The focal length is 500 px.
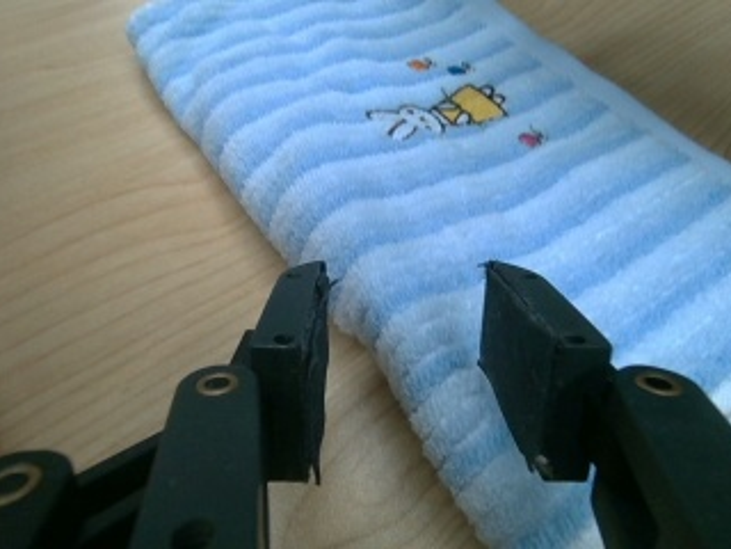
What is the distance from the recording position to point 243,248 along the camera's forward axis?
0.163m

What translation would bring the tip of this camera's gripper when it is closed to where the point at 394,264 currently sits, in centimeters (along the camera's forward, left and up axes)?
(2.1, -0.1, 1.0)

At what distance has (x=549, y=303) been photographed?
0.084 meters

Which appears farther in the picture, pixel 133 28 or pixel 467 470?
pixel 133 28

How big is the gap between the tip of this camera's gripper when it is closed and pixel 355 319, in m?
0.021

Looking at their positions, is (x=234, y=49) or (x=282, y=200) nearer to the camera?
(x=282, y=200)

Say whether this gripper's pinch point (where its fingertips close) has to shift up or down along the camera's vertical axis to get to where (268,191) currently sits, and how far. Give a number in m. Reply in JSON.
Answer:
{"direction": "up", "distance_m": 0.033}

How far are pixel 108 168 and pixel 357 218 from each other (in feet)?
0.348

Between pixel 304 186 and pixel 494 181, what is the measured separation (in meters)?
0.064

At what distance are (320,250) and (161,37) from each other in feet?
0.458

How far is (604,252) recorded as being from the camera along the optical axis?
0.154m

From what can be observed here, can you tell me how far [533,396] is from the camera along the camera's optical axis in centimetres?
7.9

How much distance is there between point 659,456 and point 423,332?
6.3 centimetres

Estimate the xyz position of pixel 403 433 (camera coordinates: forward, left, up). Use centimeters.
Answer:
(12.8, -1.0, -4.1)

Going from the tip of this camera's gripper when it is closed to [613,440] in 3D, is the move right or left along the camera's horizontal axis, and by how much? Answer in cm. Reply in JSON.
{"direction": "right", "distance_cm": 2.7}

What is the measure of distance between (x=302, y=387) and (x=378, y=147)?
0.111m

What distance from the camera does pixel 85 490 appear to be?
0.060m

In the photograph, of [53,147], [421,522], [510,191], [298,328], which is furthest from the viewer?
[53,147]

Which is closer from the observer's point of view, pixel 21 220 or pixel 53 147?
pixel 21 220

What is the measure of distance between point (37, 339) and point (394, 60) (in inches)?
6.61

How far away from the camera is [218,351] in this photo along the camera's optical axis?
0.460 feet

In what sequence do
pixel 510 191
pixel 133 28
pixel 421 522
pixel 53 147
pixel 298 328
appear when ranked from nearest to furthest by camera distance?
pixel 298 328 < pixel 421 522 < pixel 510 191 < pixel 53 147 < pixel 133 28

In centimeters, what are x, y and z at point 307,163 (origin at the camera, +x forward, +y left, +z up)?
(15.4, 1.8, 3.4)

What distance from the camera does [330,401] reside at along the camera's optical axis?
0.435 ft

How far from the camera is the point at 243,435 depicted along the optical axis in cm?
5.8

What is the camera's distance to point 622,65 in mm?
242

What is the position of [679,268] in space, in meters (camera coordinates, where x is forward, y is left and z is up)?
(0.152, -0.095, 0.002)
